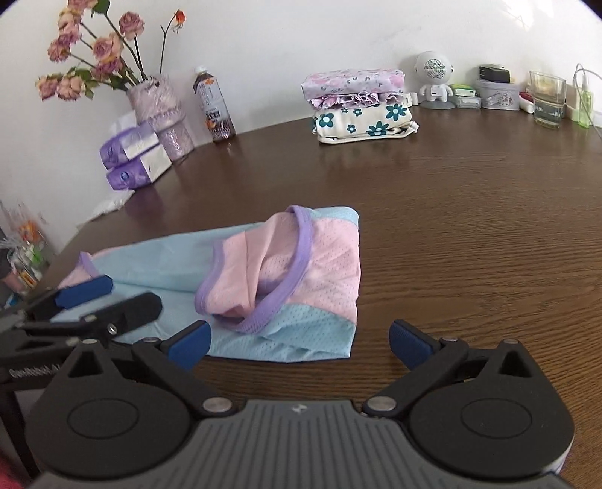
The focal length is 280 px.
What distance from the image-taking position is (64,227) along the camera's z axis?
1.148 metres

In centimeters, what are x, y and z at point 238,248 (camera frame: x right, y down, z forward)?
(-5.3, -0.5, 23.6)

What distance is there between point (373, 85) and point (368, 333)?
38.2 cm

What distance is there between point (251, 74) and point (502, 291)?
27.06 inches

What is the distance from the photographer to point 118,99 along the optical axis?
655 mm

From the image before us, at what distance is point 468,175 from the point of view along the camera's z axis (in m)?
0.277

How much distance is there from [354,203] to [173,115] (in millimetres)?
587

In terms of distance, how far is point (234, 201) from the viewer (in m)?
0.364

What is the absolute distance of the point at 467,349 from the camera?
0.254 feet

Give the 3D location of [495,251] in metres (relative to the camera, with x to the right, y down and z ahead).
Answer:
(0.157, -0.003, 0.187)

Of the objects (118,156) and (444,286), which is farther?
(118,156)

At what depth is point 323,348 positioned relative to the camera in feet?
0.536

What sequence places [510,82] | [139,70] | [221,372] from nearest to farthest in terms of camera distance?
[221,372] < [510,82] < [139,70]

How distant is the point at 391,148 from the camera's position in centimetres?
37.7

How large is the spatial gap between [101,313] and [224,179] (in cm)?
35.8

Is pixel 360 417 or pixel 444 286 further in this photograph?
pixel 444 286

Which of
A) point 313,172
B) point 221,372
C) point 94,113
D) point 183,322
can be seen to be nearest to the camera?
point 221,372

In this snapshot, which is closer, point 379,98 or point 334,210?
point 334,210

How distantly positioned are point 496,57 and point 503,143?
35.8cm

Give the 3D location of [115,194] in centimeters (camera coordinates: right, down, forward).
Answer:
(-45.8, -14.9, 57.4)

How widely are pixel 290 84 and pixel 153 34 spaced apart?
0.409 m

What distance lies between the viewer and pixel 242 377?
16.8 centimetres

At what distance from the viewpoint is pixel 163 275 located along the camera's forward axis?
256 mm
